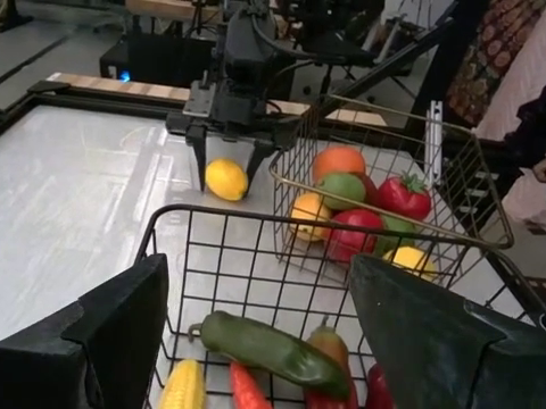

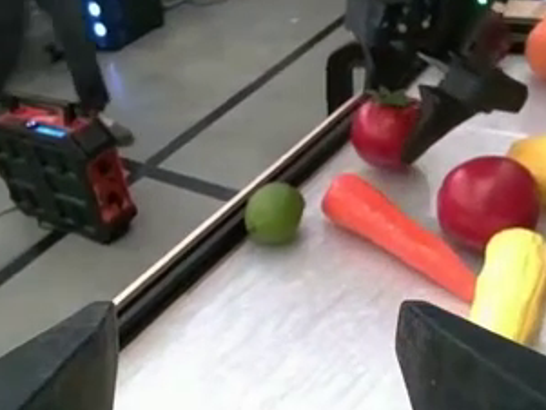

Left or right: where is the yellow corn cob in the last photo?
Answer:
right
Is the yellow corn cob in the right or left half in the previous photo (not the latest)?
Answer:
left
